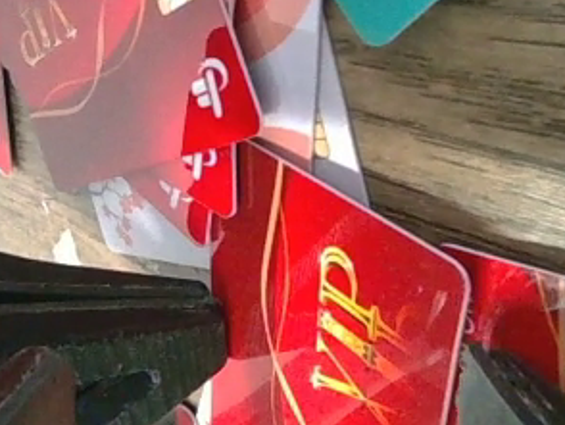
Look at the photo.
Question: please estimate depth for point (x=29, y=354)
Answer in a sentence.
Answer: Looking through the camera, point (x=29, y=354) is about 0.09 m away.

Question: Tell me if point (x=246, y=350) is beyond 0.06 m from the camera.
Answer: Yes

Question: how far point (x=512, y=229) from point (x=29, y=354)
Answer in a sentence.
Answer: The distance separating point (x=512, y=229) and point (x=29, y=354) is roughly 0.06 m.

